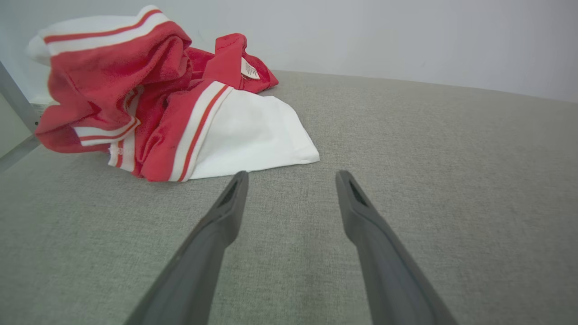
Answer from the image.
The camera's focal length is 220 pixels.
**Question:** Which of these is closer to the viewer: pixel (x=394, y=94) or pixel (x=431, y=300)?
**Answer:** pixel (x=431, y=300)

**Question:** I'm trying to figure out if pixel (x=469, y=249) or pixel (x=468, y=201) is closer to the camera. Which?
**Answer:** pixel (x=469, y=249)

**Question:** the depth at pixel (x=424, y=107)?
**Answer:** roughly 0.281m

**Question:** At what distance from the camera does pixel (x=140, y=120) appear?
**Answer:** roughly 0.164m

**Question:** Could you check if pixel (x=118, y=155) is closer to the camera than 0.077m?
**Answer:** no

